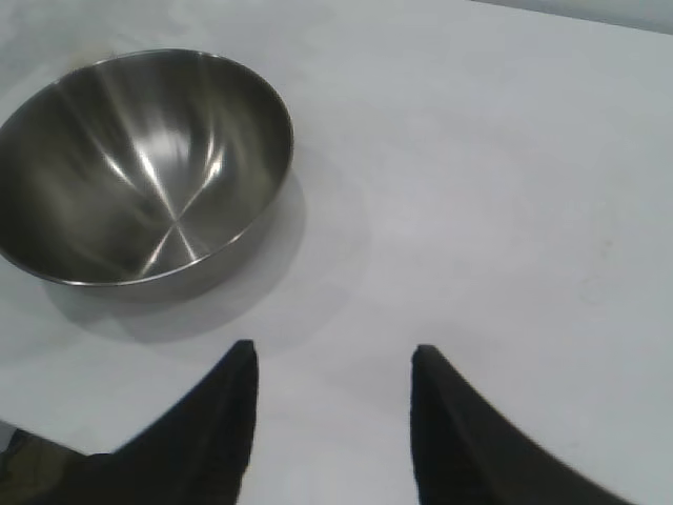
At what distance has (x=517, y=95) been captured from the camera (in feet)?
1.492

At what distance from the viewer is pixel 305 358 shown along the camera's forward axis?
33.1cm

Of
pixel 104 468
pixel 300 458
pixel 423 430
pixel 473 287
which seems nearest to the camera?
pixel 104 468

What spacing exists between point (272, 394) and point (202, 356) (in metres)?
0.051

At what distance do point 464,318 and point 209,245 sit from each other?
17.8 cm

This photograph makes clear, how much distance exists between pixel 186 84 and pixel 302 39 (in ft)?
0.519

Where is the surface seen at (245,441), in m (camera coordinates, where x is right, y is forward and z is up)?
(-0.018, 0.106, -0.039)

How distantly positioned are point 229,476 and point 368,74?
0.425 meters

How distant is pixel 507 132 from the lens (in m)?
0.432

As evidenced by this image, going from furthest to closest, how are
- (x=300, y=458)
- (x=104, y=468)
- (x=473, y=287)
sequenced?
(x=473, y=287) > (x=300, y=458) > (x=104, y=468)

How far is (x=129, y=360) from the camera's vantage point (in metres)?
0.333

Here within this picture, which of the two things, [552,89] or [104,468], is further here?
[552,89]

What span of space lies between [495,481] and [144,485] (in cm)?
4.5

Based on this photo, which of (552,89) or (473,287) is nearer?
(473,287)

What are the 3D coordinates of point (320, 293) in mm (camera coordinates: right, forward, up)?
(-13, 355, -34)

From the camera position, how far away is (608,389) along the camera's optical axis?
31.7 cm

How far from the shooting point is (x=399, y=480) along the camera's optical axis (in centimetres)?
29.2

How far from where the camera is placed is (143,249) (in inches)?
14.60

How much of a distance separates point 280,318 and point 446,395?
0.841 ft

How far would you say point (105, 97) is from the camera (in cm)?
37.5

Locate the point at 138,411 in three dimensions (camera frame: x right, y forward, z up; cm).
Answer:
(-11.7, 31.5, -9.9)

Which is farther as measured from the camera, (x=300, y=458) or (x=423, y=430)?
(x=300, y=458)

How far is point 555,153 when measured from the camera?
41.8cm
